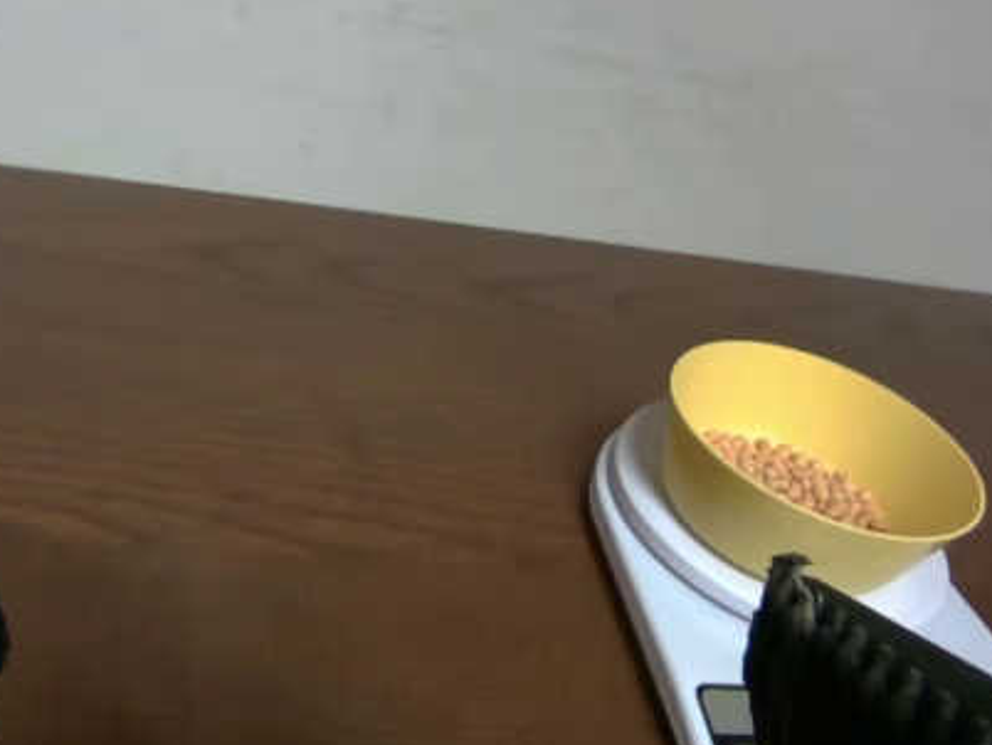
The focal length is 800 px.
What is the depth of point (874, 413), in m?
0.348
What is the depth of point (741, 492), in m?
0.283
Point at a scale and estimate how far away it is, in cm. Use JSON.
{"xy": [692, 595], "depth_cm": 30.5}
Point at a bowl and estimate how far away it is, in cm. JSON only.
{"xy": [753, 388], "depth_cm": 36.3}
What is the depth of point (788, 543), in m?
0.281
